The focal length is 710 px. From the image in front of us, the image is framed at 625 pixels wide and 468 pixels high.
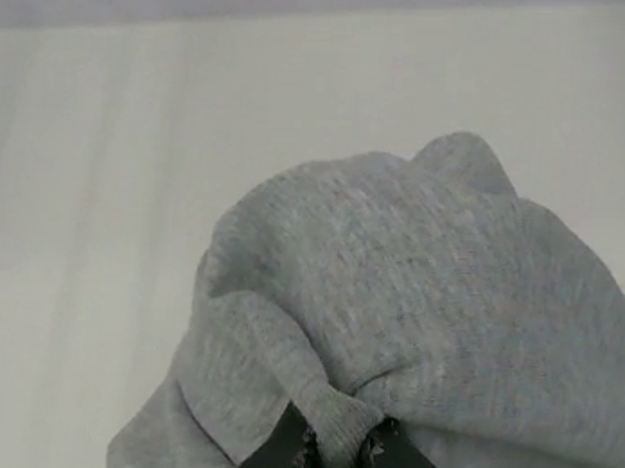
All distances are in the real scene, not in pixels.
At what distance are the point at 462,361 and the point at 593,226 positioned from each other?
0.429 meters

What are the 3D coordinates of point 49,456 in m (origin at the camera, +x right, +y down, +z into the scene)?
(-0.169, 0.143, 0.451)

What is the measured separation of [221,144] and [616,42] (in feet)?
1.186

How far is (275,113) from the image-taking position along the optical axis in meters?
0.613

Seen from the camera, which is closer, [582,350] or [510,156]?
[582,350]

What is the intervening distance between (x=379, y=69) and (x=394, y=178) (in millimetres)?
508

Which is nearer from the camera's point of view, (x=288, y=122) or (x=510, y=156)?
(x=510, y=156)

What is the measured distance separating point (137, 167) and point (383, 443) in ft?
1.705

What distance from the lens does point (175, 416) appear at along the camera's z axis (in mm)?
152

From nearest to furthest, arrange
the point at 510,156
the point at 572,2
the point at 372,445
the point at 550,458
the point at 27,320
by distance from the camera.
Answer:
1. the point at 372,445
2. the point at 550,458
3. the point at 27,320
4. the point at 510,156
5. the point at 572,2

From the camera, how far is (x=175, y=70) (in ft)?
2.160

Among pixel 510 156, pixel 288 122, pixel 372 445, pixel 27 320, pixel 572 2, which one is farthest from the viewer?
pixel 572 2

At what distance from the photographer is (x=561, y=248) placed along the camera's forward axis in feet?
0.495

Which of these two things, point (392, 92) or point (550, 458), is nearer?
point (550, 458)

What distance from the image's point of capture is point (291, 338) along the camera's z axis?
0.425 feet

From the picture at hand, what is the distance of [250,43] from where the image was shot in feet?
2.199

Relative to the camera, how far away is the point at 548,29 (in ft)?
2.115

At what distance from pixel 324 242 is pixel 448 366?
0.111 ft

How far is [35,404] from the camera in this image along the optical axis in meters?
0.474

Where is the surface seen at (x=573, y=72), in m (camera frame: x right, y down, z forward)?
(0.227, -0.140, 0.610)

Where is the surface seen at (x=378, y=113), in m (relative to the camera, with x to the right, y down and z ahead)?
(0.056, -0.100, 0.601)

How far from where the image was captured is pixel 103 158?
1.975ft

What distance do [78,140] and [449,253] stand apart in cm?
53.7
